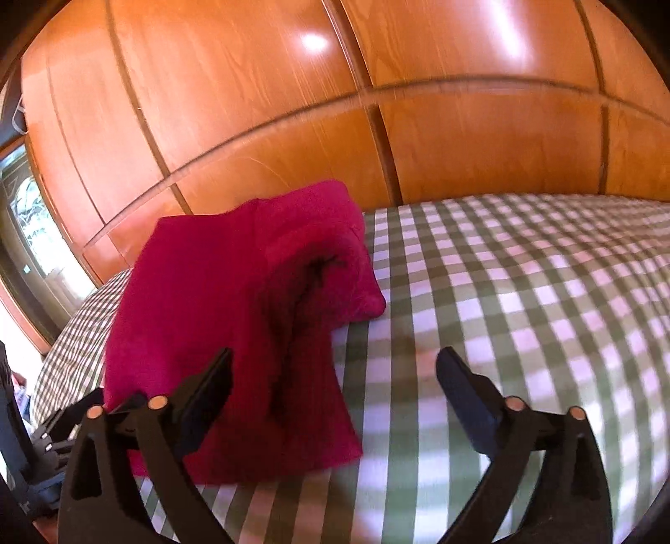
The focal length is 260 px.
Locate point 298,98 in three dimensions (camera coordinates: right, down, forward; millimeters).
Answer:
(-50, -257, 292)

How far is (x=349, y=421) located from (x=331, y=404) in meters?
0.014

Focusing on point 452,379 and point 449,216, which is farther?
point 449,216

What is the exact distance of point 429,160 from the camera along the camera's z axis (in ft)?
1.036

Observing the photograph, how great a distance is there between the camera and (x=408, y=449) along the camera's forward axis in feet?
0.330

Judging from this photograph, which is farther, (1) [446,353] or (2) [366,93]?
(2) [366,93]

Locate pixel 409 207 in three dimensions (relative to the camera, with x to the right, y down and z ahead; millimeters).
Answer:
(93, -92, 302)

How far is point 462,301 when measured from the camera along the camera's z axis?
16.1cm

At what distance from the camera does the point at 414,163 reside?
12.77 inches

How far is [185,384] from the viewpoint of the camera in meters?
0.077

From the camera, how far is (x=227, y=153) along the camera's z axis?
1.198 ft

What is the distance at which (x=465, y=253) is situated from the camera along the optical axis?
19.5cm

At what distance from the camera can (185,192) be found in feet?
1.403

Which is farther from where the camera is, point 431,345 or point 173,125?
point 173,125

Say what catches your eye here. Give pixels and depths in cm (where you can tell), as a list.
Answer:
- checked sheet (524, 293): 14.3 cm
- garment (235, 318)
- window (25, 218)

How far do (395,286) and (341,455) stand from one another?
12.9 centimetres

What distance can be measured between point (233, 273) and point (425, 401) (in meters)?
0.161

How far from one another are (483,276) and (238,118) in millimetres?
393
